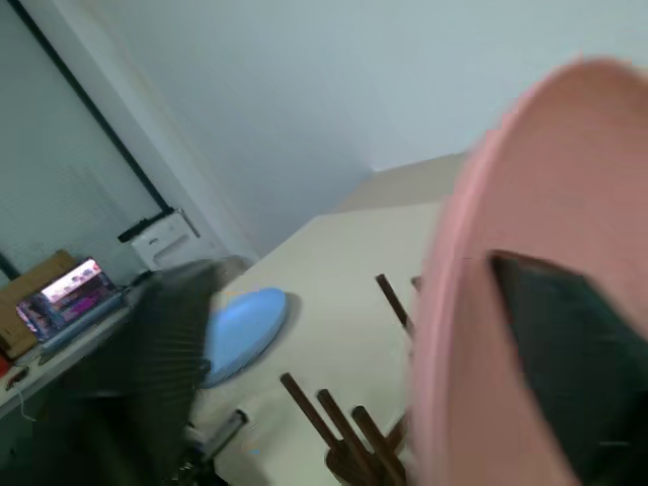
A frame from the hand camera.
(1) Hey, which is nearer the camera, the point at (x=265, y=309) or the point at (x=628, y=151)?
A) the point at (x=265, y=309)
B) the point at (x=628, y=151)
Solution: B
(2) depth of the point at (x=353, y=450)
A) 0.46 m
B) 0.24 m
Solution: B
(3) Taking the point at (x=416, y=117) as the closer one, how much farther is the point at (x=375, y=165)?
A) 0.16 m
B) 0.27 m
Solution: A
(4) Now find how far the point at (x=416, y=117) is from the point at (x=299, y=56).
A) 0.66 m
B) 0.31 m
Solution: B
